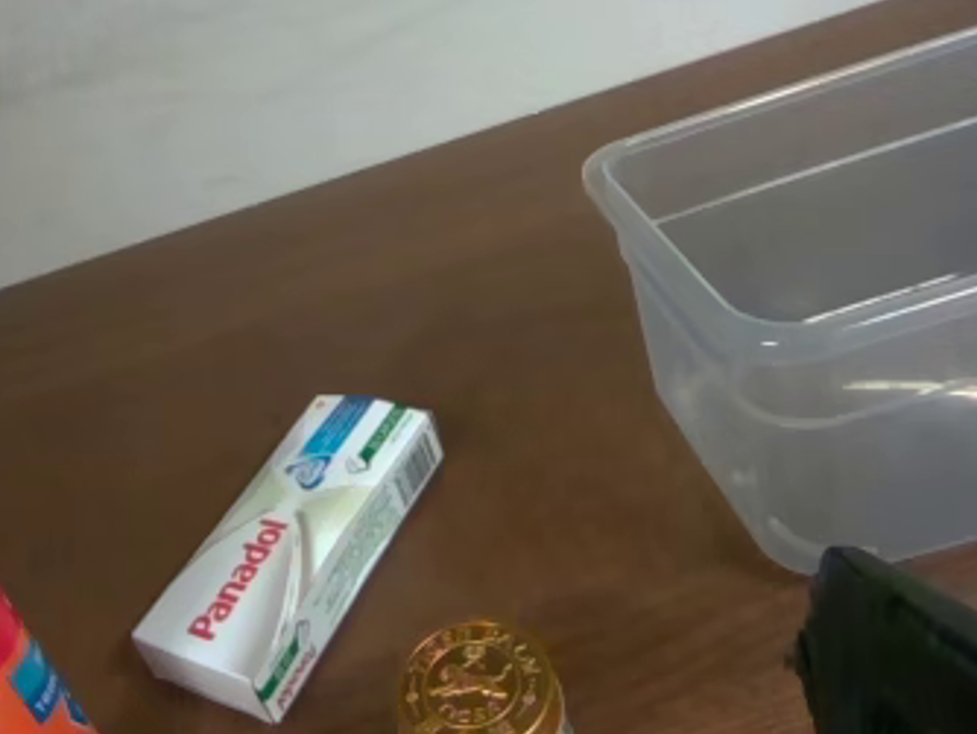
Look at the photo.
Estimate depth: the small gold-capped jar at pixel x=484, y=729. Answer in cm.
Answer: 20.7 centimeters
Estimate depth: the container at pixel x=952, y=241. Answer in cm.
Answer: 35.6 centimeters
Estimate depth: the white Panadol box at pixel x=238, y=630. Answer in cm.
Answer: 28.7 centimeters
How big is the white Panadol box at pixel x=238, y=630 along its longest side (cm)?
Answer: 11.7 centimeters
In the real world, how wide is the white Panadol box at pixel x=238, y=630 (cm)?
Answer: 5.2 centimeters
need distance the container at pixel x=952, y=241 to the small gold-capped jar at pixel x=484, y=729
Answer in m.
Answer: 0.272 meters
